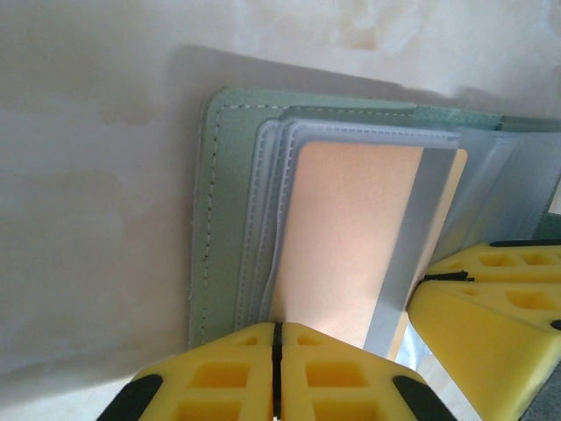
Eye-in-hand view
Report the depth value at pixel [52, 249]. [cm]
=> 6.6
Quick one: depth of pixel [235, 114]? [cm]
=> 7.0
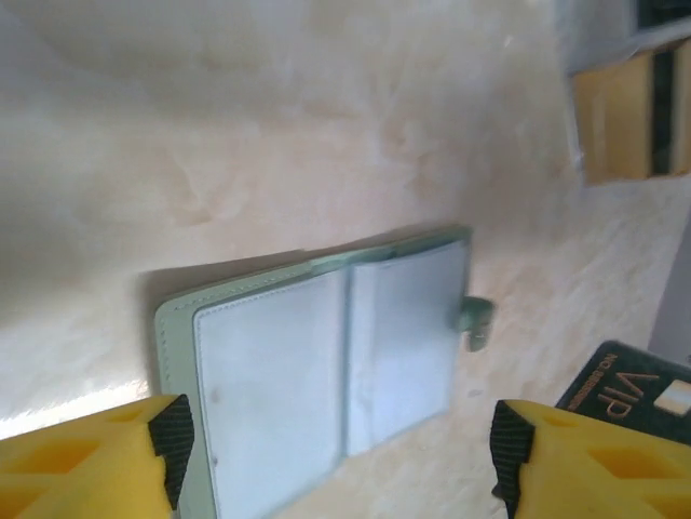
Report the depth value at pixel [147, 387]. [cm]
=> 13.1
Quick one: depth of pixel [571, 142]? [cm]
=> 26.7
